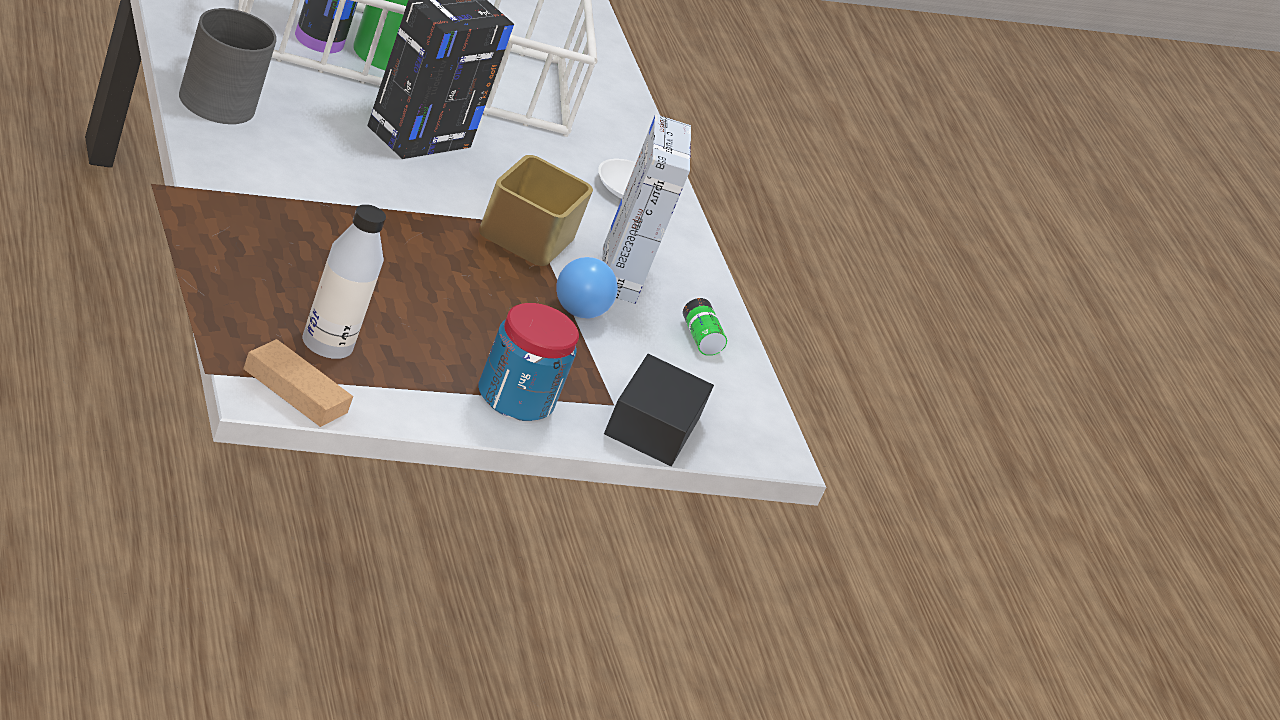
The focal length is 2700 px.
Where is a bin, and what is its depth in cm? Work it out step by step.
Pixel: (535, 210)
Endpoints: (494, 188), (576, 231)
Size in the image = √((576 − 494)² + (231 − 188)²) = 93 px
True size ≈ 10.7 cm
Depth = focal length × true size ÷ size in the image = 2700 × 10.7 ÷ 93 = 310.6 cm
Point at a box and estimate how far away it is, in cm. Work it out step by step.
Pixel: (298, 382)
Endpoints: (254, 350), (341, 415)
Size in the image = √((341 − 254)² + (415 − 350)²) = 109 px
True size ≈ 10.9 cm
Depth = focal length × true size ÷ size in the image = 2700 × 10.9 ÷ 109 = 270.0 cm
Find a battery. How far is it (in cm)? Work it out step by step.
Pixel: (704, 326)
Endpoints: (692, 300), (717, 353)
Size in the image = √((717 − 692)² + (353 − 300)²) = 59 px
True size ≈ 6.7 cm
Depth = focal length × true size ÷ size in the image = 2700 × 6.7 ÷ 59 = 306.6 cm
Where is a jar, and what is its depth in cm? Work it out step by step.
Pixel: (529, 362)
Endpoints: (507, 416), (551, 307)
Size in the image = √((551 − 507)² + (416 − 307)²) = 118 px
True size ≈ 11.8 cm
Depth = focal length × true size ÷ size in the image = 2700 × 11.8 ÷ 118 = 270.0 cm
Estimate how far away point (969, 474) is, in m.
4.66
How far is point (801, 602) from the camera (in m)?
4.21
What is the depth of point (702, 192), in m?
5.14
